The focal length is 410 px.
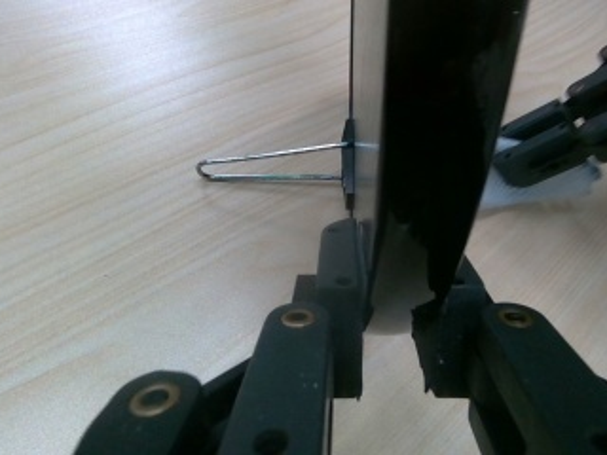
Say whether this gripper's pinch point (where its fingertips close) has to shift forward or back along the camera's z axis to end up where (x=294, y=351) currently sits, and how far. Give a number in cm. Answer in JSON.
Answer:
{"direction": "back", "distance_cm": 4.7}

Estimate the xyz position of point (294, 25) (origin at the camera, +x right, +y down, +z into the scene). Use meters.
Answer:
(-0.005, -0.136, 0.277)

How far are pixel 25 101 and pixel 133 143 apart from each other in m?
0.058

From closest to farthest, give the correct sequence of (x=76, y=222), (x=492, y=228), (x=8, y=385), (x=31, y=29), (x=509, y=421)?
1. (x=509, y=421)
2. (x=8, y=385)
3. (x=76, y=222)
4. (x=492, y=228)
5. (x=31, y=29)

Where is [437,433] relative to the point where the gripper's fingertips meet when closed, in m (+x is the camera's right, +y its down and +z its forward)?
(0.032, 0.073, 0.045)

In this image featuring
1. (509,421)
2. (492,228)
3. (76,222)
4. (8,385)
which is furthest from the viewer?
(492,228)

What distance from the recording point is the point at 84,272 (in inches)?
6.92

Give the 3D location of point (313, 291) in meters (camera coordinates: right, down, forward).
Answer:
(0.002, 0.013, 0.086)

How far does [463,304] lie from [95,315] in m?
0.146

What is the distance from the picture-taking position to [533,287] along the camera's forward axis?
7.65 inches

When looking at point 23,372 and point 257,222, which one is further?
point 257,222

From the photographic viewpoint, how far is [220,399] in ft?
0.221

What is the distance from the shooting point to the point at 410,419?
0.158 meters

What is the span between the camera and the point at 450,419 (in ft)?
0.524

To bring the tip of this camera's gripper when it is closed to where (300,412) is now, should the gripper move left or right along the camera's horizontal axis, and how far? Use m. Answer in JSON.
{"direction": "left", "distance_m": 0.021}

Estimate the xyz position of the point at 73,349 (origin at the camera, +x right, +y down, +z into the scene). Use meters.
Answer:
(-0.085, 0.045, 0.160)

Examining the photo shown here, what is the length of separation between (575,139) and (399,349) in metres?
0.124

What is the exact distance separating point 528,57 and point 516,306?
0.292 meters

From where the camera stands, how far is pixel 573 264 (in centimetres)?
20.4

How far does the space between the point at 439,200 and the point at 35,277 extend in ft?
0.568

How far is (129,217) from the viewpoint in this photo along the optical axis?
19.1 cm

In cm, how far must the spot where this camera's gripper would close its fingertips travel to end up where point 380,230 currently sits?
5.4

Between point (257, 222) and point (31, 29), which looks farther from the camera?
point (31, 29)

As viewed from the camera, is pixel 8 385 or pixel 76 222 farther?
pixel 76 222

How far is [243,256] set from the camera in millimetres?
187

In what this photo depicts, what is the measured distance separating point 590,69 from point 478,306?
0.324 meters

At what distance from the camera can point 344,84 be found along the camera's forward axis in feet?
0.828
